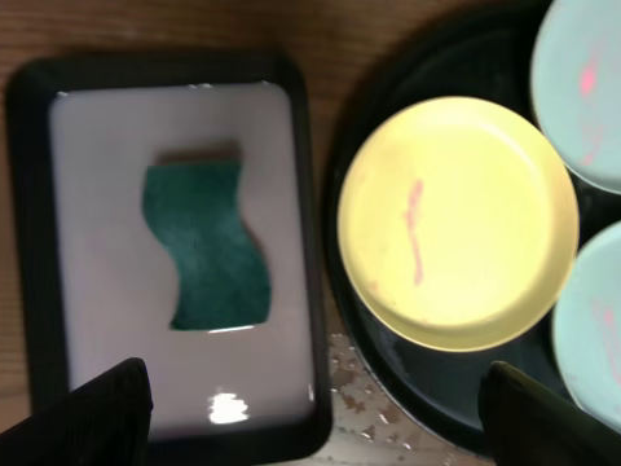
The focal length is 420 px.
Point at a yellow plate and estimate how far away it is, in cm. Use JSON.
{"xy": [458, 205], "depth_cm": 32.5}
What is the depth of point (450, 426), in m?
0.319
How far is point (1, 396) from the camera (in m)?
0.288
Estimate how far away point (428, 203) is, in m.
0.322
